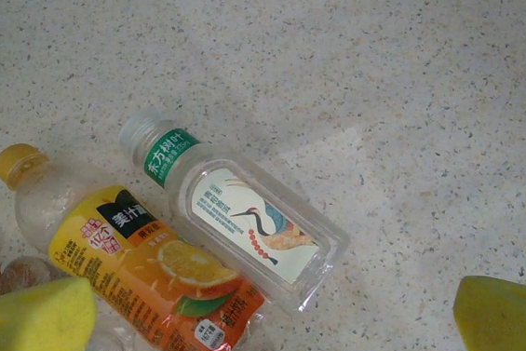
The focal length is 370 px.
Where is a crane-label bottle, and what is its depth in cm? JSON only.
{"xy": [249, 225], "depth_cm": 20.4}
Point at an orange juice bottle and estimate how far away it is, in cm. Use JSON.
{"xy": [146, 277], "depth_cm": 20.2}
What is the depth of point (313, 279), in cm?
19.6
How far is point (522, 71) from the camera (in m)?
0.27
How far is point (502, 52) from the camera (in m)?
0.28
